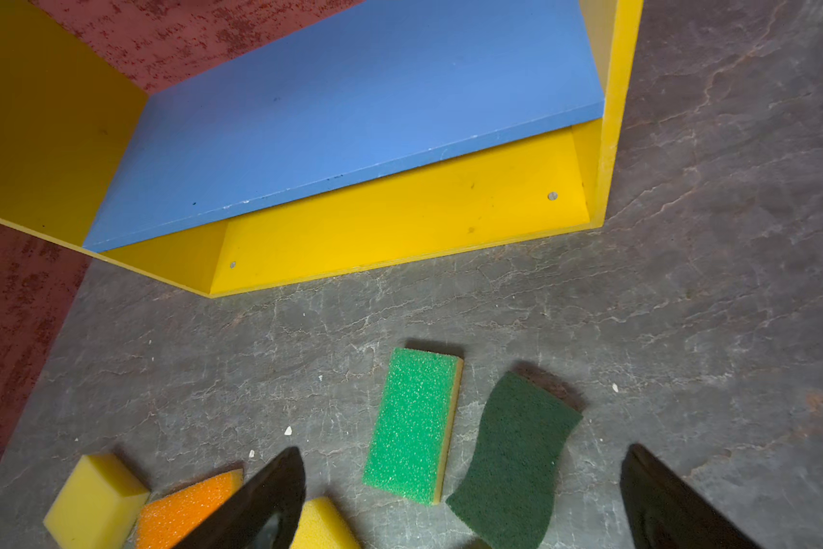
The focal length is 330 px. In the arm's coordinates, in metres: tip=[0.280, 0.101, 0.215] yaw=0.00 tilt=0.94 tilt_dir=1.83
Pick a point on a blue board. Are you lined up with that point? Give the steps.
Blue board: at (403, 85)
Going straight down, the gripper lands at: (531, 451)
Offset right in the picture ≈ -0.059 m
Offset up in the picture ≈ 0.244 m
Picture right, in the arm's axes = (cos(yaw), sin(yaw)) = (cos(0.00), sin(0.00)) = (1.000, 0.000)
Picture up, in the arm's axes = (-sin(yaw), cos(yaw)) = (0.000, 1.000)
Move = offset right × picture right + offset up × picture up = -0.059 × (1.000, 0.000) + 0.244 × (0.000, 1.000) = (-0.059, 0.244) m
New position = tip + move = (0.280, 0.101) + (-0.059, 0.244) = (0.221, 0.345) m
Length of the move = √((-0.059)² + 0.244²) = 0.251 m
Lined up (within 0.02 m)? 0.251 ≥ 0.02, so no
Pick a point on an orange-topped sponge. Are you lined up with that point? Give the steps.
Orange-topped sponge: at (171, 516)
Going straight down, the gripper lands at: (531, 451)
Offset right in the picture ≈ -0.366 m
Offset up in the picture ≈ -0.058 m
Picture right, in the arm's axes = (cos(yaw), sin(yaw)) = (cos(0.00), sin(0.00)) = (1.000, 0.000)
Picture up, in the arm's axes = (-sin(yaw), cos(yaw)) = (0.000, 1.000)
Move = offset right × picture right + offset up × picture up = -0.366 × (1.000, 0.000) + (-0.058) × (0.000, 1.000) = (-0.366, -0.058) m
New position = tip + move = (0.280, 0.101) + (-0.366, -0.058) = (-0.086, 0.043) m
Length of the move = √((-0.366)² + (-0.058)²) = 0.371 m
Lined up (within 0.02 m)? 0.371 ≥ 0.02, so no
